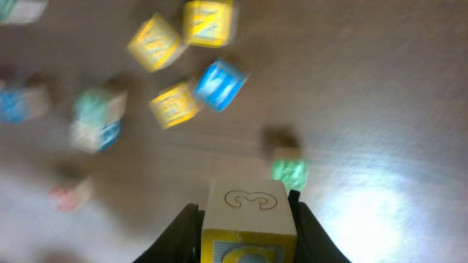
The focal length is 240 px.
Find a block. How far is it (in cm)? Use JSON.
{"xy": [249, 234], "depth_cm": 7.4}
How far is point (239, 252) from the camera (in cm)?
7.6
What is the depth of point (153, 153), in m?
0.287
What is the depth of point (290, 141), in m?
0.244
